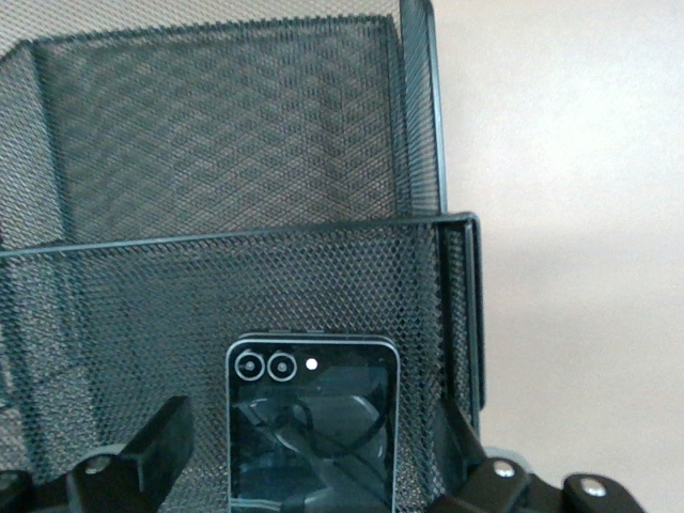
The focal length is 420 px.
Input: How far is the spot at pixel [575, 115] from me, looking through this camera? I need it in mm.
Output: 298 mm.
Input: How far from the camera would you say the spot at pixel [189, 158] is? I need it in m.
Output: 0.291 m.
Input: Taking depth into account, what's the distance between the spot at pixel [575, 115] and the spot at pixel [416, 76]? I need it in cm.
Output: 16.4 cm.
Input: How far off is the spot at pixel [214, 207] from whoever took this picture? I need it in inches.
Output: 11.7 in.
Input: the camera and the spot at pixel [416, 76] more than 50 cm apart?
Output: No.
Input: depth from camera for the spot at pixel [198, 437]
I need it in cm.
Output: 31.3 cm.
